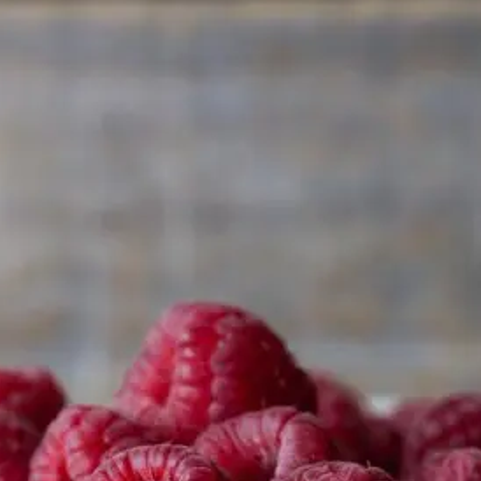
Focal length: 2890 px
How far does the raspberry at pixel [209, 369] sit from pixel [253, 425]? The distance is about 1.2cm.
Estimate the camera's range to pixel [253, 425]. It's roughly 33.8cm from the lens.
Is the raspberry at pixel [209, 369] at less than 20cm from the camera? Answer yes or no. no
What's the z-distance of pixel [232, 388] from the camera? I'd estimate 34.6cm.
What is the true 3D distance from pixel [14, 462] to pixel [211, 420]? Around 2.5cm, point to point.
Camera-to-pixel [211, 420] range? Approximately 34.7cm.
What's the z-distance of pixel [14, 462] from the camera? I'd estimate 35.4cm.
